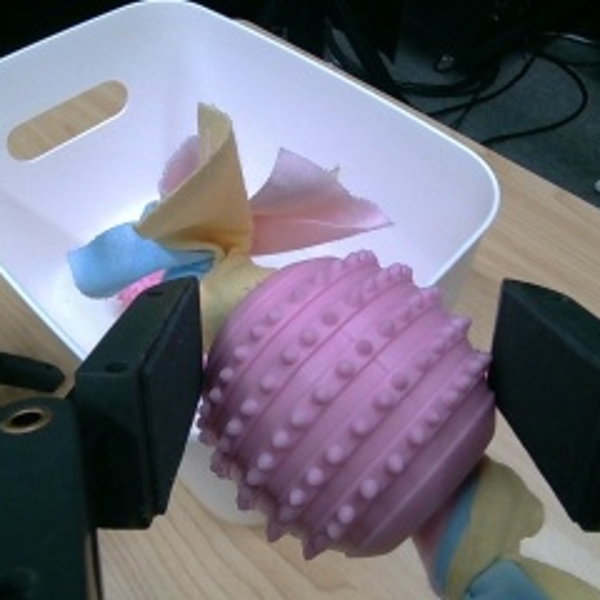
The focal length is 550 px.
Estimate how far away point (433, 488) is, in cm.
8.0
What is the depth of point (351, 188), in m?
0.323
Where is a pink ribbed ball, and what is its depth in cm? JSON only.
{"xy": [346, 408], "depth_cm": 7.9}
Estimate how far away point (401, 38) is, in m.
1.744
